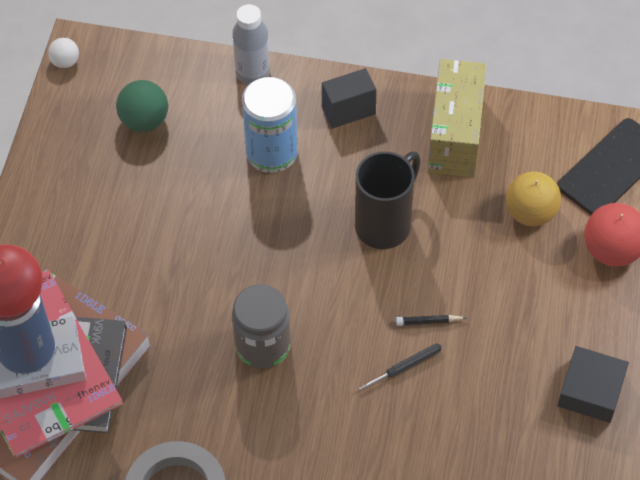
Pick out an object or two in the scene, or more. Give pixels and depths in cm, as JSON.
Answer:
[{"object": "box", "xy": [348, 98], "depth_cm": 212.4}, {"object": "pencil", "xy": [427, 319], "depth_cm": 201.2}]

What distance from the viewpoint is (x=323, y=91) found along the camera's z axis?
7.030 ft

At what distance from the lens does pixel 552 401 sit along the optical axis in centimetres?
196.6

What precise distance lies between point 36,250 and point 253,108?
32.3 centimetres

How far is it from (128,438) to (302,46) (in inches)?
56.69

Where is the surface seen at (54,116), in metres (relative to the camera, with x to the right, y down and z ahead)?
(-0.345, -0.160, 2.182)

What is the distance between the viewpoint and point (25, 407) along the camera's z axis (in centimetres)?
190.4

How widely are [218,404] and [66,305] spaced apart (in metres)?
0.213

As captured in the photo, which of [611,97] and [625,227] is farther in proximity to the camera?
[611,97]

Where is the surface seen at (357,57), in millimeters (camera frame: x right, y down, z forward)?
(72, -350, 3225)

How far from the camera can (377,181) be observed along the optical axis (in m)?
2.064

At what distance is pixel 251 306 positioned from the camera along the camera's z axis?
192.5 centimetres

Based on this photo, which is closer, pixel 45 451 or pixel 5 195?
pixel 45 451

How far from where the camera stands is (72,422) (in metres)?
1.893

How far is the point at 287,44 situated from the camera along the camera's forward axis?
3243 mm

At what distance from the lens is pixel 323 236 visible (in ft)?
6.839

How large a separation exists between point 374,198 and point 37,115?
0.490 meters

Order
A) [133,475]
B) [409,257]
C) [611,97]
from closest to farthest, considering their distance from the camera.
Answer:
1. [133,475]
2. [409,257]
3. [611,97]
